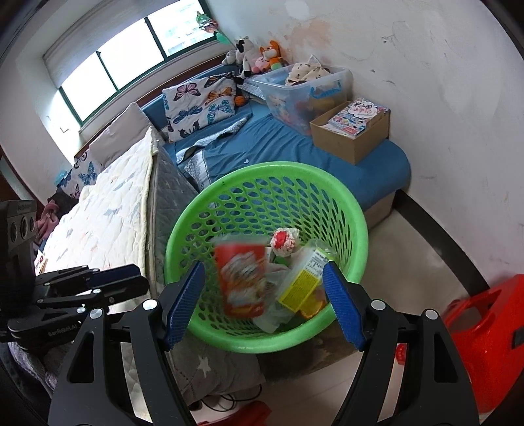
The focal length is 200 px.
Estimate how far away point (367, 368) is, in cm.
4.2
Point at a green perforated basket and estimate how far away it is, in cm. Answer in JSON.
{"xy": [259, 199], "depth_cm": 36.4}
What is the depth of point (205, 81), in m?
1.287
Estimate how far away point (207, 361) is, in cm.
18.9
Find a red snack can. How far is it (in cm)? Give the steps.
Position in the image: (241, 261)
Edges: (218, 278), (265, 278)
Span in pixels = 265 - 218 = 47 px
Real span ≈ 6.4 cm
Depth = focal length * real span / span in pixels = 200 * 6.4 / 47 = 27.2 cm
